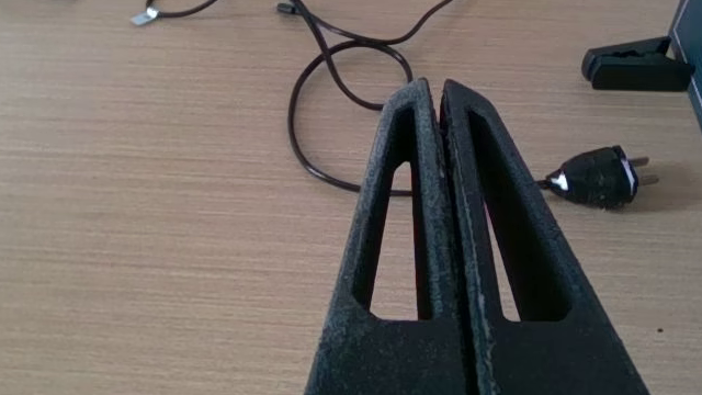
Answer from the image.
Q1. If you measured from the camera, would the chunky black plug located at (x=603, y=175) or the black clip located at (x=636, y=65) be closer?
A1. chunky black plug

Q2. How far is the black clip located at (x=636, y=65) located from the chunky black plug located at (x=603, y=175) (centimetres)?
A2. 10.0

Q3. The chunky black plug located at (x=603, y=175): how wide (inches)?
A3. 1.3

